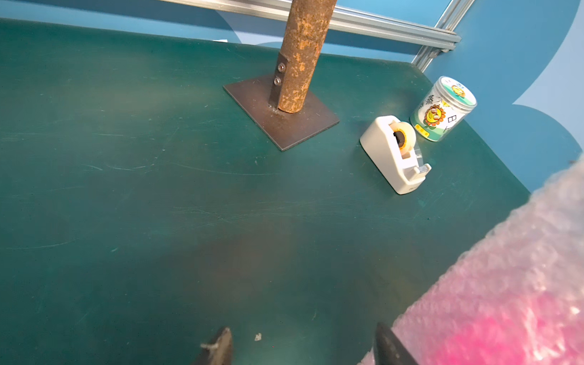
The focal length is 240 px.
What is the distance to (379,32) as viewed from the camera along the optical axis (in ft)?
1.61

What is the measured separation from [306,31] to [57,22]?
34.6cm

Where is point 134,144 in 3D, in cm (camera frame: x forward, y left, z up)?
(27.4, 17.2, 4.0)

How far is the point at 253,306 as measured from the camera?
220 millimetres

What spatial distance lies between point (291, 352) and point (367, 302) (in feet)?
0.30

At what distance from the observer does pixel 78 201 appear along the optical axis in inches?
9.03

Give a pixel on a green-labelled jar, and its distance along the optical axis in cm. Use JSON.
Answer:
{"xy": [444, 109], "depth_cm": 40.2}

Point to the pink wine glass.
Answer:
[521,330]

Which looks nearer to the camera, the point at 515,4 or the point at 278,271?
the point at 278,271

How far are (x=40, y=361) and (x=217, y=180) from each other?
0.18 metres

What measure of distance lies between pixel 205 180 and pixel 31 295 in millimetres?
151

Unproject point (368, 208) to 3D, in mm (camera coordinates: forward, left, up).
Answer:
(312, -103, -32)

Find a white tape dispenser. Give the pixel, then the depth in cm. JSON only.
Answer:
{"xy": [396, 153], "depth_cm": 33.4}

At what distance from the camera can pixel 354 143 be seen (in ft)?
1.22

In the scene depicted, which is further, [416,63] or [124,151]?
[416,63]

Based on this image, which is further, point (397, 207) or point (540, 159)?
point (540, 159)

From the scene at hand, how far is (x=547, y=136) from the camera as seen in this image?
1.465 ft

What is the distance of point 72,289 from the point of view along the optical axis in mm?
196

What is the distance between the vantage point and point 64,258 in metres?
0.20

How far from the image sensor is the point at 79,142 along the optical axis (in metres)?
0.26

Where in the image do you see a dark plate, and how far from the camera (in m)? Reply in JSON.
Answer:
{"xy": [299, 124], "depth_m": 0.358}
